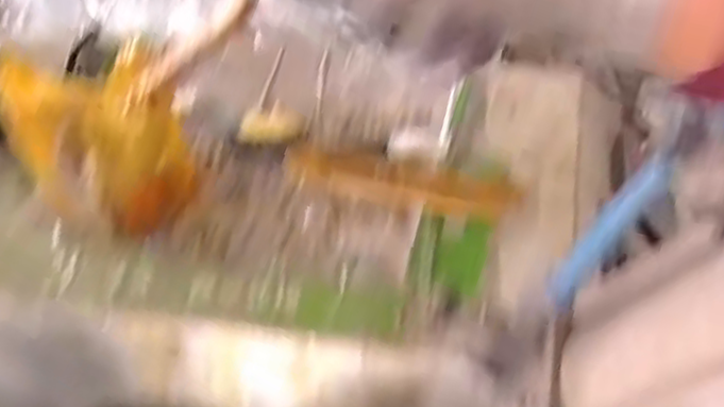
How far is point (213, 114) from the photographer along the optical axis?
22.14 inches

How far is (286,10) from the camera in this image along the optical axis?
1.88 meters

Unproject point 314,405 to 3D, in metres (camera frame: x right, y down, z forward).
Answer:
(-0.026, 0.108, 0.436)

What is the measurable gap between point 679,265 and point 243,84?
1.451 feet

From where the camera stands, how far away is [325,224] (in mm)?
461

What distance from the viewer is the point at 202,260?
1.465ft

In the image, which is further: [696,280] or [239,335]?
[239,335]

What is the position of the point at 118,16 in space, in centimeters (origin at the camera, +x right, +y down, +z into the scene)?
(-52.1, -40.0, 179.2)

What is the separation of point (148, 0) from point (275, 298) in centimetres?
149.9

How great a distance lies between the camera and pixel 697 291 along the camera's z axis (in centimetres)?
21.6

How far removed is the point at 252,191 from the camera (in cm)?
48.3

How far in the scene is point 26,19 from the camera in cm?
181.1

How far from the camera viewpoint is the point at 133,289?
17.22 inches

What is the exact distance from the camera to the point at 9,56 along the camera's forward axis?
44.4 cm

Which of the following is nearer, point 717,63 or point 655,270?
point 655,270

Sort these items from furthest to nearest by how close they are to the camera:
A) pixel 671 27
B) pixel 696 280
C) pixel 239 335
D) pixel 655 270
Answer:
pixel 239 335, pixel 671 27, pixel 655 270, pixel 696 280

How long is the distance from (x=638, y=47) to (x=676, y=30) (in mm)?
20

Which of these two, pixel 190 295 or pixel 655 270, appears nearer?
pixel 655 270

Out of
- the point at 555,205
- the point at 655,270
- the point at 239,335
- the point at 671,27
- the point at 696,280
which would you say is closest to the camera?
the point at 696,280

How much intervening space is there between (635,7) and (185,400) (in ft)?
1.00

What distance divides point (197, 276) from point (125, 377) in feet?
0.24

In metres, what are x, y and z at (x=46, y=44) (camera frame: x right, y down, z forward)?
(-0.684, -0.345, 1.819)

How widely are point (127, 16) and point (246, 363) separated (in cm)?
151.7
